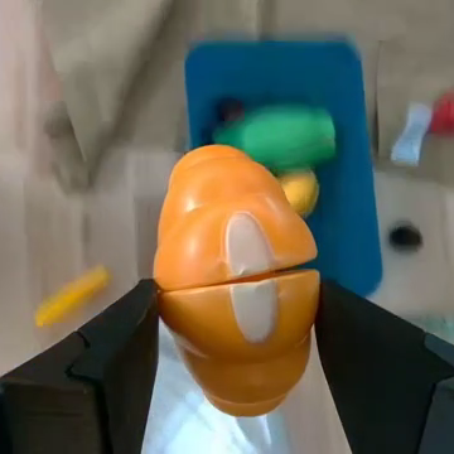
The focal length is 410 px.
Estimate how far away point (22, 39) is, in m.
0.341
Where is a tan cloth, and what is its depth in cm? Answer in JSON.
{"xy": [429, 42], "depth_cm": 36.8}
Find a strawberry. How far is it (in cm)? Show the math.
Location: (452, 117)
Edge pixels: (452, 92), (452, 134)
Span in the image = 134 − 92 = 42 px
Real span ≈ 3.5 cm
Distance from the camera = focal length × real span ÷ span in the image = 410 × 3.5 ÷ 42 = 34.2 cm
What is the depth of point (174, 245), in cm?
10.3
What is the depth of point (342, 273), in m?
0.313
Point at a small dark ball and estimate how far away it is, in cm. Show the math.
Location: (404, 233)
Edge pixels: (389, 237), (421, 237)
Span in the image = 421 − 389 = 32 px
Real span ≈ 2.5 cm
Distance from the camera = focal length × real span ÷ span in the image = 410 × 2.5 ÷ 32 = 32.0 cm
